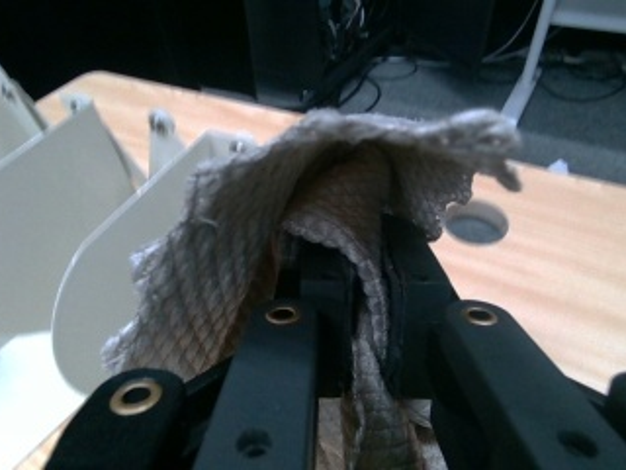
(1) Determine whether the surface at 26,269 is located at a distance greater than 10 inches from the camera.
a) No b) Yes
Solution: a) No
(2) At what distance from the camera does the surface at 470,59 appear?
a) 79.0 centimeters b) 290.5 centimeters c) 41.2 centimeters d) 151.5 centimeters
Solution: d) 151.5 centimeters
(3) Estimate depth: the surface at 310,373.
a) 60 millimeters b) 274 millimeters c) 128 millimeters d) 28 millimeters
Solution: a) 60 millimeters
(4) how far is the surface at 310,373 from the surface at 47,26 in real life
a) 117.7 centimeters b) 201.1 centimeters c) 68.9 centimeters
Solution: a) 117.7 centimeters
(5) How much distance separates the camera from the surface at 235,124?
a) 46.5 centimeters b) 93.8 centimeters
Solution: a) 46.5 centimeters
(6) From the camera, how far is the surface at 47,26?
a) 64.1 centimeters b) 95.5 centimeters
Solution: b) 95.5 centimeters
